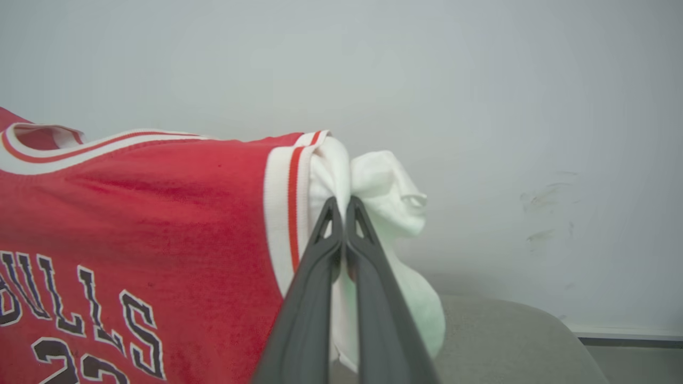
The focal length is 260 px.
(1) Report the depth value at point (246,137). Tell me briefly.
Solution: About 48.4 cm.
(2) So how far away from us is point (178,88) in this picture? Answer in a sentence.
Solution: It's roughly 45.0 cm from the lens.
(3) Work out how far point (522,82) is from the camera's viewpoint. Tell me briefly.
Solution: Maybe 39.7 cm.
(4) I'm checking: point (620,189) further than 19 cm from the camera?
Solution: yes
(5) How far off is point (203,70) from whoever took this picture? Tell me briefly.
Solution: 43.2 cm or so.
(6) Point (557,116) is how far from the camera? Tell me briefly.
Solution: 41.5 cm, roughly.
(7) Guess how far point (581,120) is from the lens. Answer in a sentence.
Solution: I'd say 41.5 cm.
